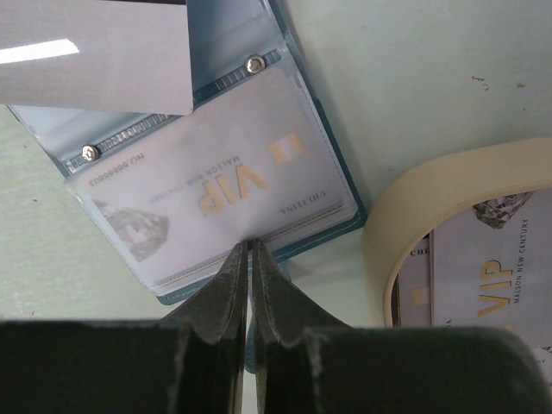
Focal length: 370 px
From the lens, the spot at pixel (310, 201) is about 0.138 m away.
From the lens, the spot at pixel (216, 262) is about 0.151 m away.
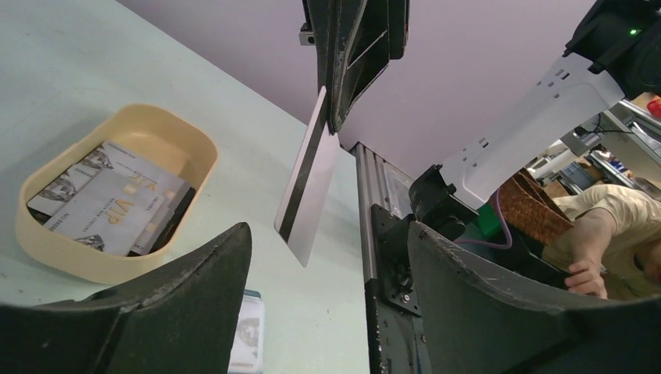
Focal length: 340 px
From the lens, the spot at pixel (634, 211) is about 0.795 m away.
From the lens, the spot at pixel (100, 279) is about 0.238 m away.
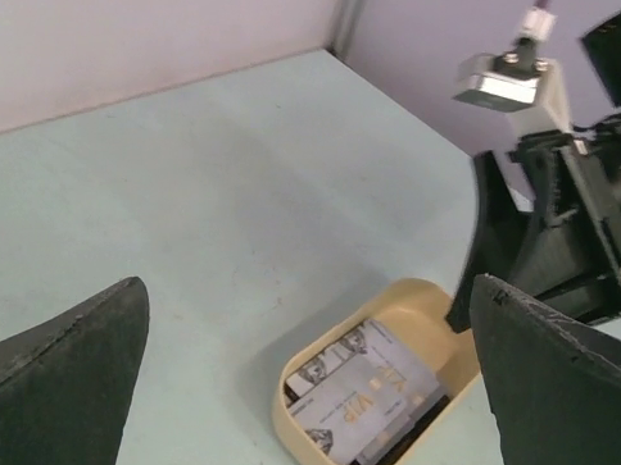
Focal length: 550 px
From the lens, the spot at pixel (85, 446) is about 0.108 m away.
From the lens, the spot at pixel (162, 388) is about 0.403 m away.
